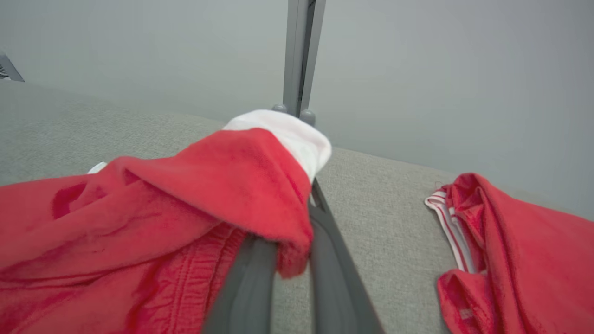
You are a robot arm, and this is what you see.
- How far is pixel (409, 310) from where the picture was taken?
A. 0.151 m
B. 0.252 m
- A.
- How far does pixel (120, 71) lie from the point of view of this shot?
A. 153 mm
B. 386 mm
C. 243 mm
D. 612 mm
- D.
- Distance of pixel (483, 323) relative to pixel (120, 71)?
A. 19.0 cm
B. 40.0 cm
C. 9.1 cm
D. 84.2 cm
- D.
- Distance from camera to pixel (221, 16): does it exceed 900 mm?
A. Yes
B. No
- B.
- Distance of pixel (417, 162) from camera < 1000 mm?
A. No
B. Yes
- B.
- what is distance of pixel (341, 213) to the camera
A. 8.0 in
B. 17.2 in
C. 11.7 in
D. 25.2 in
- A.
